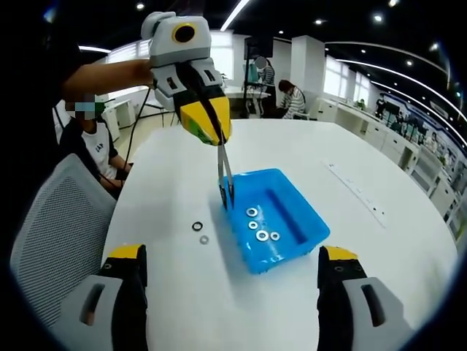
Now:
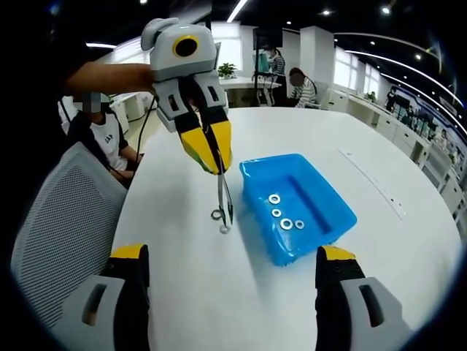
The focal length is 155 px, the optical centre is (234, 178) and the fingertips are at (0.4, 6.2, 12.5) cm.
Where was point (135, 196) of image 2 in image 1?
[124, 205]
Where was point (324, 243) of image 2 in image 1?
[299, 253]
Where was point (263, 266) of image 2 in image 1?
[240, 274]
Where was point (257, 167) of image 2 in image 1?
[237, 181]
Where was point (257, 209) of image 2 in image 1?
[234, 221]
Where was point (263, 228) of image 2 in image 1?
[240, 239]
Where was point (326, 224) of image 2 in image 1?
[301, 235]
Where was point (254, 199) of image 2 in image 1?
[232, 212]
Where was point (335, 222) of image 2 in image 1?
[309, 233]
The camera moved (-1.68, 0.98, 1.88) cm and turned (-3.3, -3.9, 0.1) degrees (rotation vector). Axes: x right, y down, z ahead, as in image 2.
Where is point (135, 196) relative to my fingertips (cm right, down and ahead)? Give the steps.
Match in image 1: (124, 205)
Lens distortion: too large to triangulate
Estimated depth ≈ 26.5 cm
Right of the camera ≈ -20.2 cm
Down from the camera ≈ 3.6 cm
Offset = (right, down, depth) − fingertips = (-20.2, 3.6, 26.5) − (0.4, 6.2, 12.5) = (-20.6, -2.6, 14.0) cm
Between the fingers? no
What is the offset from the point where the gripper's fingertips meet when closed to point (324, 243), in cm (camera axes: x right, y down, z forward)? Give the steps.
Match in image 1: (299, 253)
Lens distortion: too large to triangulate
Estimated depth ≈ 13.9 cm
Right of the camera ≈ 9.9 cm
Down from the camera ≈ 7.2 cm
Offset = (right, down, depth) − fingertips = (9.9, 7.2, 13.9) − (0.4, 6.2, 12.5) = (9.5, 1.0, 1.4) cm
Between the fingers? no
